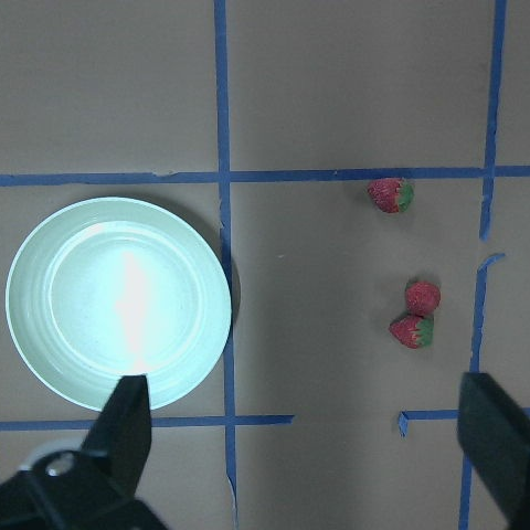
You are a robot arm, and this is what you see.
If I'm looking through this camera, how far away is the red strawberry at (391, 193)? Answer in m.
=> Estimated at 0.434 meters.
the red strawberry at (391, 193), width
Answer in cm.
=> 3.5 centimeters, roughly.
